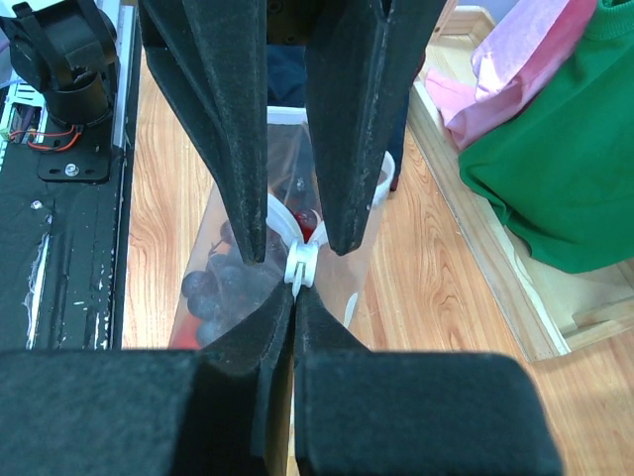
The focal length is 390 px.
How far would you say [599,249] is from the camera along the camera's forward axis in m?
0.493

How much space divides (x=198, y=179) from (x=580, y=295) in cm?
52.0

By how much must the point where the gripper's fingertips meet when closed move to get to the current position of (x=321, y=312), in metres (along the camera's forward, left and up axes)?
(-0.045, -0.008, -0.001)

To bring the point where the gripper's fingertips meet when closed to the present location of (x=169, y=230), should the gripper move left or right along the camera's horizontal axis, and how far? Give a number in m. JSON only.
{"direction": "left", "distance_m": 0.155}

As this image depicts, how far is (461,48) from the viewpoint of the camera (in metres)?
0.696

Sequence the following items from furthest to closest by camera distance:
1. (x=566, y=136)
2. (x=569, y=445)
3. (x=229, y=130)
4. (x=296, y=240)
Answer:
(x=569, y=445) > (x=566, y=136) > (x=296, y=240) > (x=229, y=130)

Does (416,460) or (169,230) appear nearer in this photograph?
(416,460)

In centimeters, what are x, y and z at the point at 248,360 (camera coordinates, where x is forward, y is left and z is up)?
(7.1, 1.2, -2.3)

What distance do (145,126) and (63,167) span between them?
10.7 centimetres

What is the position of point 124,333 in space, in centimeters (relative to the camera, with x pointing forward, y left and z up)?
(37.4, 18.5, -9.6)

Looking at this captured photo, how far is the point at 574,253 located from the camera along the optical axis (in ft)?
1.692

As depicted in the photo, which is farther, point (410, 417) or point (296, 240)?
point (296, 240)

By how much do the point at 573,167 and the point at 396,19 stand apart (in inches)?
15.68

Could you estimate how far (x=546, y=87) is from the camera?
12.89 inches

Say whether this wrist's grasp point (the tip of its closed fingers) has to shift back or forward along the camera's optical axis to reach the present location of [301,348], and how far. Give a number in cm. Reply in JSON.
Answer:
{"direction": "back", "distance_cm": 6.9}

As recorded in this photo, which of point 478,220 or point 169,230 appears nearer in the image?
point 169,230

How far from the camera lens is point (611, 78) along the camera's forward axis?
304 millimetres

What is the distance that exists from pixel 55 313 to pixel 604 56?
1.692ft

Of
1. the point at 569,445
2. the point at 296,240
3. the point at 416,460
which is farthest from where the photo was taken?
the point at 569,445

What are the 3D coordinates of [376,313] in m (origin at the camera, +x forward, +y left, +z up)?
(0.442, -0.072, -0.090)

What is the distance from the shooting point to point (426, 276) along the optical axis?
478 millimetres

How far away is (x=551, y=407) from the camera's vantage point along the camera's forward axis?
439mm

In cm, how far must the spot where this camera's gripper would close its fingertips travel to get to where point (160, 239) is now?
31.8

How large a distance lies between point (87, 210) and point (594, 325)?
1.933 ft

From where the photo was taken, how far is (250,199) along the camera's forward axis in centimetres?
10.4

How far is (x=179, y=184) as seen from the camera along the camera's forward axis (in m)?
0.457

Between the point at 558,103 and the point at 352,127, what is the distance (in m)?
0.304
